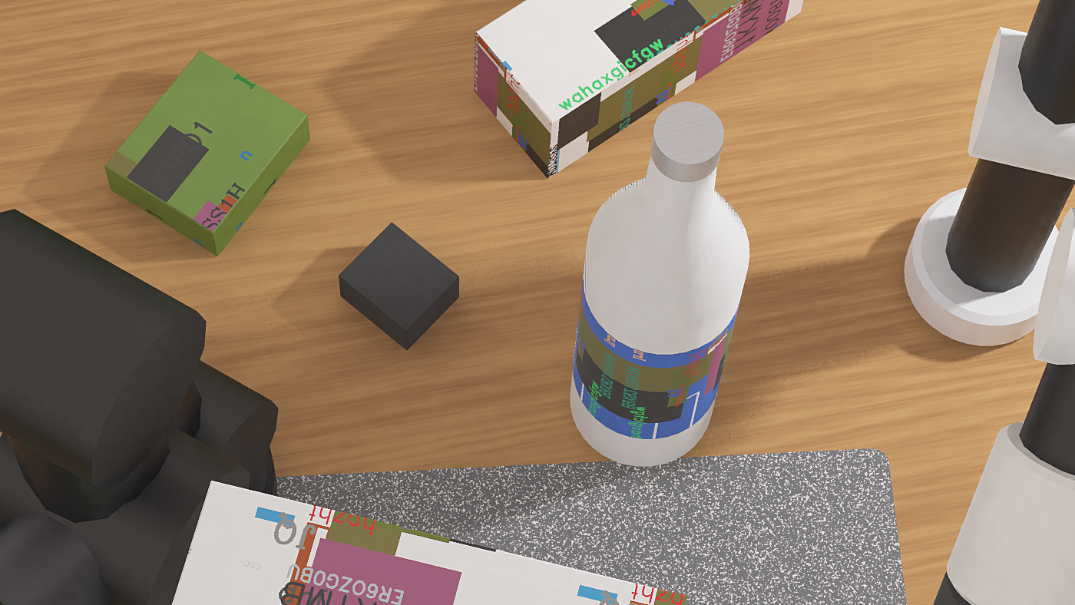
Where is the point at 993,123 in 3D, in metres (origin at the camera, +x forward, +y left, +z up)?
(1.207, -0.213, 0.084)

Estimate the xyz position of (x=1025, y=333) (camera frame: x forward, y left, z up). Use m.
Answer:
(1.389, -0.262, -0.017)

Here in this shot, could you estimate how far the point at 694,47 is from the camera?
1413 millimetres

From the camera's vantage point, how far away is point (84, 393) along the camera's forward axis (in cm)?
103.5

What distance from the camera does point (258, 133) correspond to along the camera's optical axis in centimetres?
139.8

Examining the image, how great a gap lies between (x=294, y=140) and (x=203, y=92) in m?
0.06

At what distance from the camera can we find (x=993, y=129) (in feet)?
3.96

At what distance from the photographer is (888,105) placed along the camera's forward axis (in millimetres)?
1452

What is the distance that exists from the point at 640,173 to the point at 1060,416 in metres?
0.43

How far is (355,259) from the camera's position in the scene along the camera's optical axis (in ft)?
4.50

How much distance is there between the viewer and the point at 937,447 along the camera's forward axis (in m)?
1.37

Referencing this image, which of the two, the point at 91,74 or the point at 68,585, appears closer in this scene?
the point at 68,585

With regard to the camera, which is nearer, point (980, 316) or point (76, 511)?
point (76, 511)

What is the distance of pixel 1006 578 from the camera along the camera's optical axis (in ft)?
3.46

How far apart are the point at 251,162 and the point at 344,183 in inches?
2.26

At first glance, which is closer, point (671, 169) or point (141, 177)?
point (671, 169)

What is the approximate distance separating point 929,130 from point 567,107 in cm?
21.7
